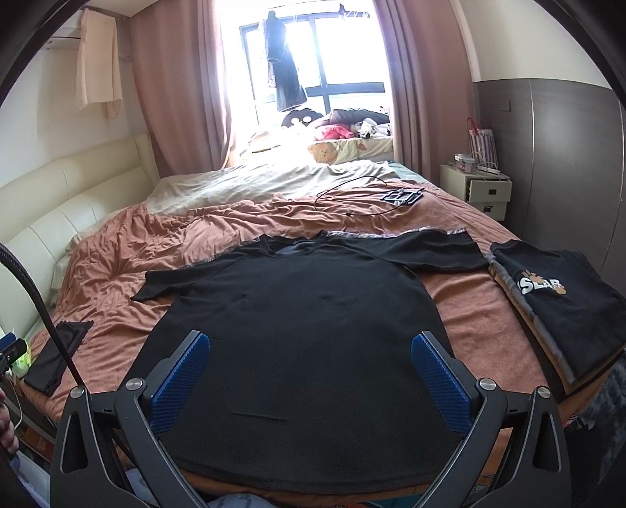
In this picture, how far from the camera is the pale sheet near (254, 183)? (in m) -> 1.140 m or so.
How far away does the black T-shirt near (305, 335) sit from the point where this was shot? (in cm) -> About 38.6 cm.
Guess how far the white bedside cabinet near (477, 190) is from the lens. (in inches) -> It's about 47.2 in away.
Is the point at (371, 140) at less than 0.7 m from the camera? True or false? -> false
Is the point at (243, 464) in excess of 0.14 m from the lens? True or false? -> true
